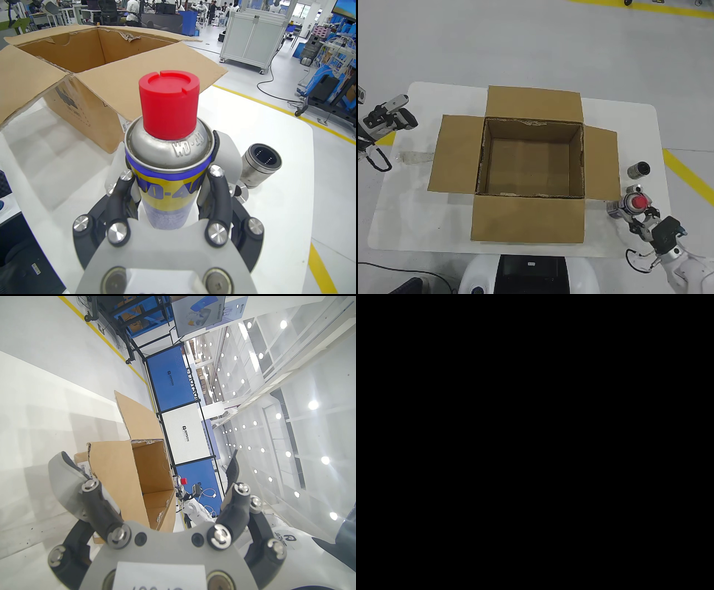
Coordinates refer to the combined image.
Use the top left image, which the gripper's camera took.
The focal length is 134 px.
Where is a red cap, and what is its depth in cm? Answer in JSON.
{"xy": [169, 104], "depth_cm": 6.4}
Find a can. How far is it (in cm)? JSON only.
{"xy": [170, 167], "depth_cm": 7.7}
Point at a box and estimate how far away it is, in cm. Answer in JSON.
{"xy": [138, 69], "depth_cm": 18.2}
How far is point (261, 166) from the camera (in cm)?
18.7
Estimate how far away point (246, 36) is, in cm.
219.3
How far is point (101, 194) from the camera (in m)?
0.22
